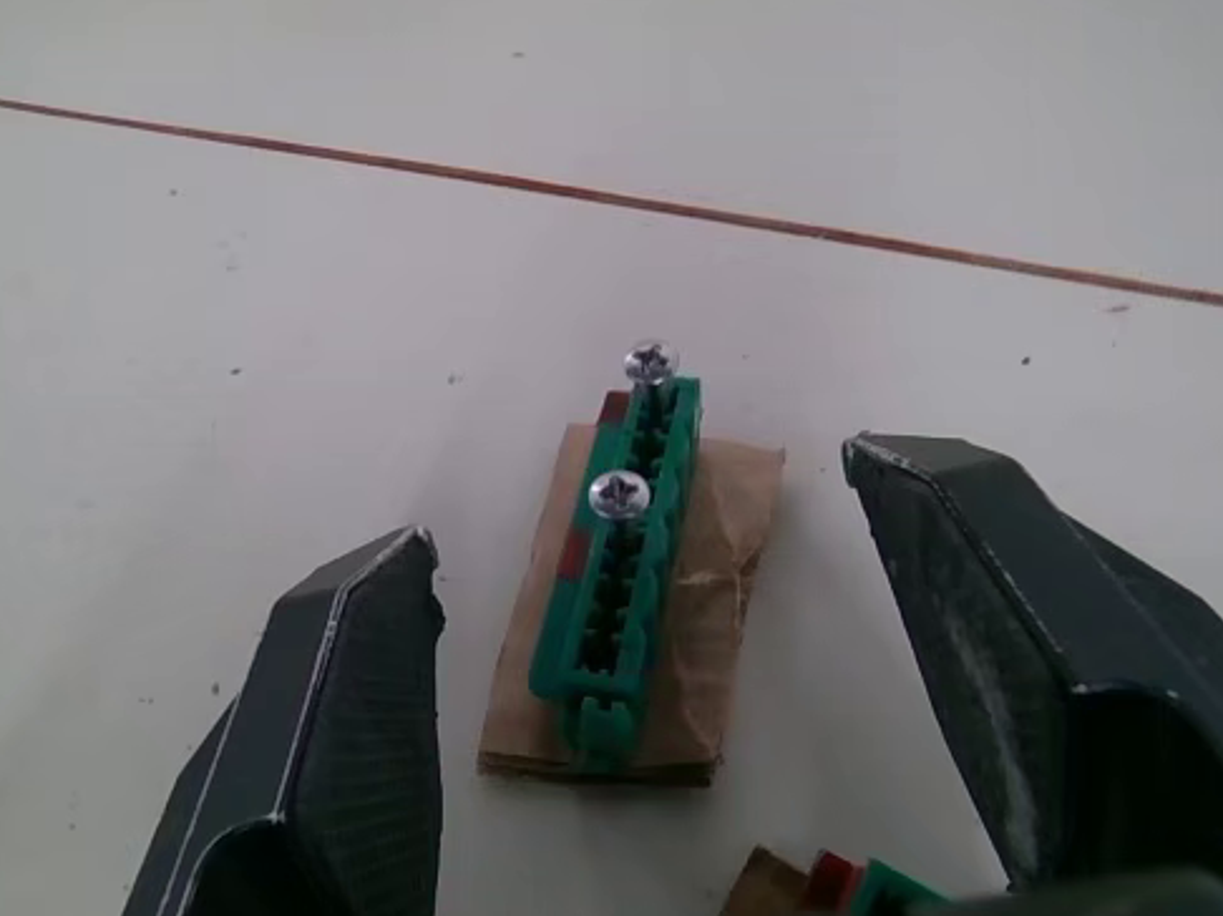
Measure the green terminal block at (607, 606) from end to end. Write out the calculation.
True size: about 4.0 cm
Edges: (574, 753), (658, 382)
Apparent size = sqrt((658 - 574)^2 + (753 - 382)^2) = 380 px
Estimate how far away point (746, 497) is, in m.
0.113
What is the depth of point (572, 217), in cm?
15.2
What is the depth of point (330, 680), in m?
0.074
